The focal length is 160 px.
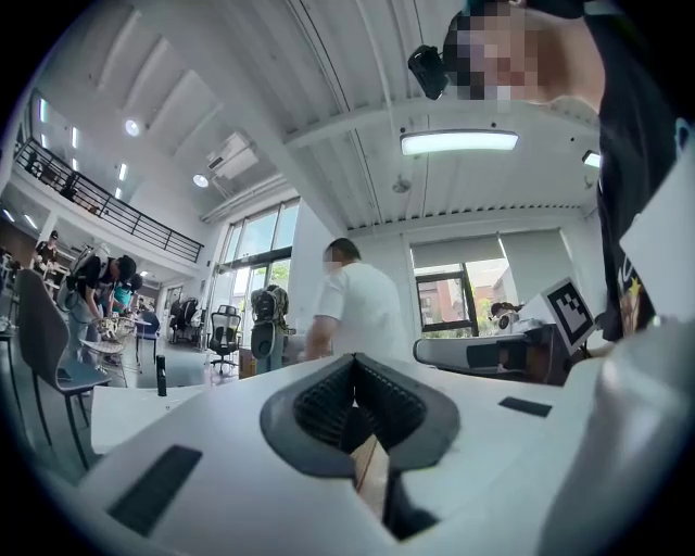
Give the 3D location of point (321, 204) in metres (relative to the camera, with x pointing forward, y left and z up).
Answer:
(1.954, 0.366, 0.860)

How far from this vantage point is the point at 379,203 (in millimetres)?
2294

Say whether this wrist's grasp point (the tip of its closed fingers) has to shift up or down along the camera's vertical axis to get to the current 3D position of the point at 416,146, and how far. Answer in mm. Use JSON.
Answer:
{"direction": "up", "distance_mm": 1136}

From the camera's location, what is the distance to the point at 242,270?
13.586 feet

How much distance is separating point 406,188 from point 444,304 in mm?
1893

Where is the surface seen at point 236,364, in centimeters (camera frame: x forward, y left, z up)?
(239.2, 208.4, -165.8)

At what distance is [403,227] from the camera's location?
2.629 m

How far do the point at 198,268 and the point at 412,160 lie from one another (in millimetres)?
6568

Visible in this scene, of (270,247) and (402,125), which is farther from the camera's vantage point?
(270,247)

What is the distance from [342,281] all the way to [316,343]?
254 millimetres

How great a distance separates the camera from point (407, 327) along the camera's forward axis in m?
2.254

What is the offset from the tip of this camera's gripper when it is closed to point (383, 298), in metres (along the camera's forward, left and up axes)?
(0.594, -0.135, -0.056)

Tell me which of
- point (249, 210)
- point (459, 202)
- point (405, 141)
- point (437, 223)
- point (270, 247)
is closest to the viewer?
point (405, 141)

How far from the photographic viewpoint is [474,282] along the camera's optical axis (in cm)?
234.3

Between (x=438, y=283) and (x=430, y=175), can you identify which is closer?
(x=430, y=175)

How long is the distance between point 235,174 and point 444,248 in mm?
5792

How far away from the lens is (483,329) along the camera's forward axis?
6.808 ft

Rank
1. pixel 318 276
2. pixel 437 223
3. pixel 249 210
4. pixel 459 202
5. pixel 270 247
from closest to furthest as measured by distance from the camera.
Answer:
pixel 459 202, pixel 437 223, pixel 318 276, pixel 270 247, pixel 249 210

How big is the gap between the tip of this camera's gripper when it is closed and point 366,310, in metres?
0.544

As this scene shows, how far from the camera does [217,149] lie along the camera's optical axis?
3.022 m

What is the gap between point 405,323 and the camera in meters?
2.284

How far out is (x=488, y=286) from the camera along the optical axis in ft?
7.413

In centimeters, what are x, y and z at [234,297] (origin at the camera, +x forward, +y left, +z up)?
(394.7, 323.2, -66.2)

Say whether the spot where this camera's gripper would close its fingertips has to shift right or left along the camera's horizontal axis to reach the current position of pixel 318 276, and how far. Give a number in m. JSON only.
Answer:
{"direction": "left", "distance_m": 0.598}

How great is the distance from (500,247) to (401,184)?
2286mm

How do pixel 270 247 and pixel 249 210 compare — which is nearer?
pixel 270 247

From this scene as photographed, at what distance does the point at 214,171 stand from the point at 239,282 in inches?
138.75
